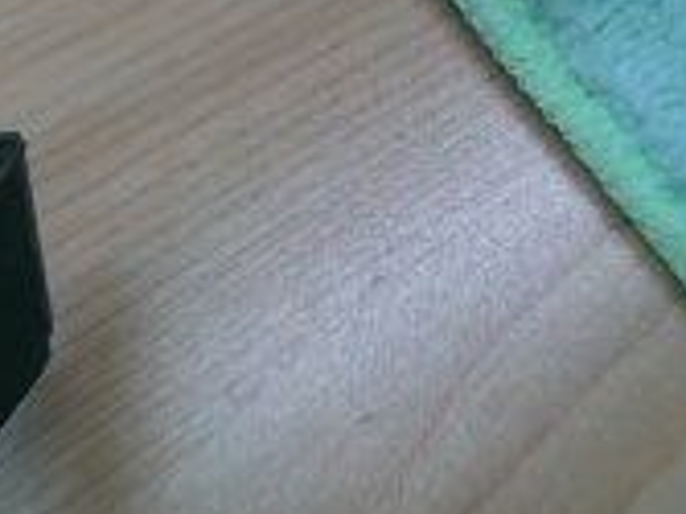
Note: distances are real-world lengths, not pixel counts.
| the spot at pixel column 408, row 154 to the spot at pixel column 458, row 170 dist | 0.7 centimeters. |
| Euclidean the spot at pixel column 642, row 104–the spot at pixel column 178, row 162 | 6.0 centimeters. |
| estimated depth of the spot at pixel column 642, row 104 | 11.1 centimeters. |
| the spot at pixel column 293, row 121 distance to camera | 11.4 centimeters. |
| the spot at pixel column 178, row 162 distance from lens | 11.3 centimeters. |
| range to the spot at pixel column 285, row 396 | 10.3 centimeters. |
| the spot at pixel column 281, row 100 depth from viewpoint | 11.5 centimeters. |
